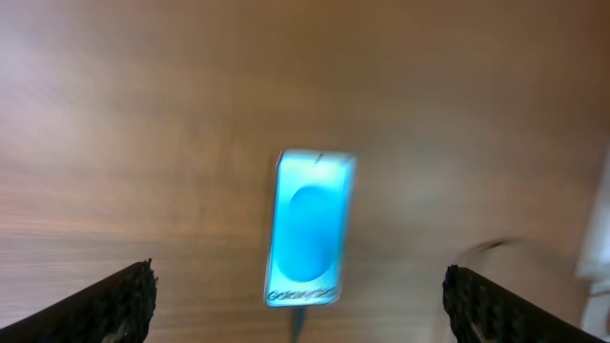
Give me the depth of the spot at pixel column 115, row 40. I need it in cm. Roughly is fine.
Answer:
around 23cm
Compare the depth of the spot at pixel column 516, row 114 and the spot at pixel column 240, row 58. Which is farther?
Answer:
the spot at pixel column 516, row 114
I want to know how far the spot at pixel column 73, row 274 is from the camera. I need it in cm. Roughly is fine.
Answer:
around 25cm
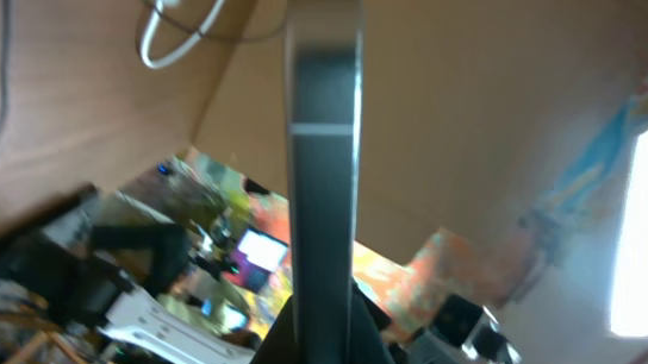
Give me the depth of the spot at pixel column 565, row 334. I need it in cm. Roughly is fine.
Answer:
around 227cm
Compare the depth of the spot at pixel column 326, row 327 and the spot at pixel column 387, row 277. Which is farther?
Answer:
the spot at pixel column 387, row 277
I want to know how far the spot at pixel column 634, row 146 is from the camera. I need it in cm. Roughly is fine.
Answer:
around 208cm
